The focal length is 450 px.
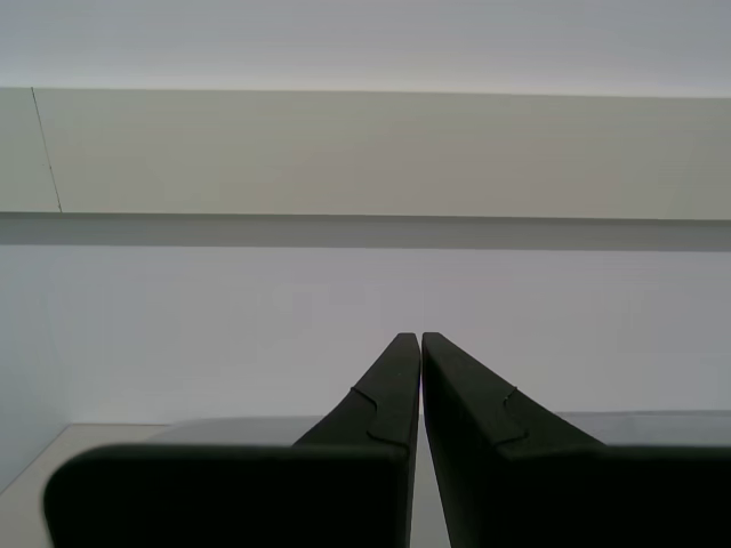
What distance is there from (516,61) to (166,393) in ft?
1.914

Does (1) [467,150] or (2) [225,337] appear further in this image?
(2) [225,337]

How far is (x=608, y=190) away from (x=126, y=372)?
62.7cm

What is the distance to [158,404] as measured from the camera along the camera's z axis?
1.982 ft

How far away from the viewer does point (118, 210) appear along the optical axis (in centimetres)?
46.6

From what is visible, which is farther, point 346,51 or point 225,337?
point 225,337

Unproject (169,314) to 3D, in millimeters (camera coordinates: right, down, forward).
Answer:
(-256, 46, 558)

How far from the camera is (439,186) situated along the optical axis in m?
0.470

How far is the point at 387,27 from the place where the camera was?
434 mm

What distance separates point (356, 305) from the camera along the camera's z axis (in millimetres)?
561

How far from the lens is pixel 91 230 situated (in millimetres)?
517

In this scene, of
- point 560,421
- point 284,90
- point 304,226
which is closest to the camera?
point 560,421

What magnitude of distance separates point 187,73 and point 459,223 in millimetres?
329

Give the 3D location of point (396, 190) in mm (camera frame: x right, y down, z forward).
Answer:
(24, -92, 470)

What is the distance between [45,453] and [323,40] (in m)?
0.592

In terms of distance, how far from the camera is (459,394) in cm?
7.2

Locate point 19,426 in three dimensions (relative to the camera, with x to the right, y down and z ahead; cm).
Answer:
(-48.2, 20.3, 60.5)

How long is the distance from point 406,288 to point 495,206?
5.80 inches

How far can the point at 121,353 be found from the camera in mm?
576

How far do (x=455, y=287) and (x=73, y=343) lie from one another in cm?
49.0

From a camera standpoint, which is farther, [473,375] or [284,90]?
[284,90]

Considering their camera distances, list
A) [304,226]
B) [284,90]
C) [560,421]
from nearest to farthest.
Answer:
[560,421] < [284,90] < [304,226]

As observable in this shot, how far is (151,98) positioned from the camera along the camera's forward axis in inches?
16.83
